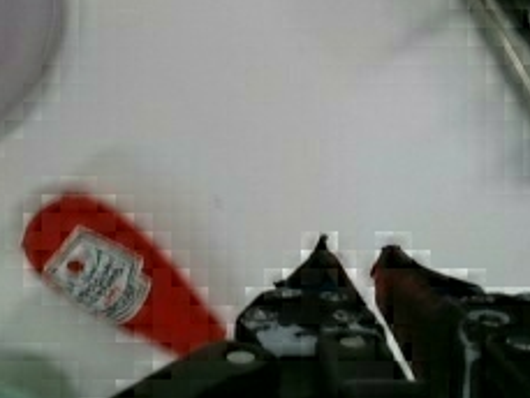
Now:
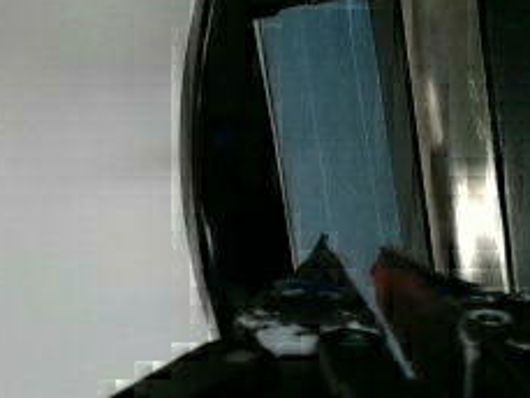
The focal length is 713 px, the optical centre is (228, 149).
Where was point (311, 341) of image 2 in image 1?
on the gripper
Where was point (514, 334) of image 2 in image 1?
on the gripper
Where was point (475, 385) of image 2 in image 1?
on the gripper
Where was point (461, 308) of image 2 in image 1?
on the gripper
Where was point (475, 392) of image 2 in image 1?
on the gripper
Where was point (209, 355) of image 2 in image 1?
on the gripper
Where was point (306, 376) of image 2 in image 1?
on the gripper
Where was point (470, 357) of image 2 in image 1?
on the gripper
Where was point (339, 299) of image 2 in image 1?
on the gripper
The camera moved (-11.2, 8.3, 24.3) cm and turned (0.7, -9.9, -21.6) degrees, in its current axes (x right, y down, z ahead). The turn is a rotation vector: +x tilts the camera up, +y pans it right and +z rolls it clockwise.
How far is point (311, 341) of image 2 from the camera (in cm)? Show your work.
In image 1: it moves with the camera, so can't triangulate
Estimated depth ≈ 11.3 cm
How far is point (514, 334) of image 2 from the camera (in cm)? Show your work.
In image 1: it moves with the camera, so can't triangulate
Estimated depth ≈ 11.5 cm
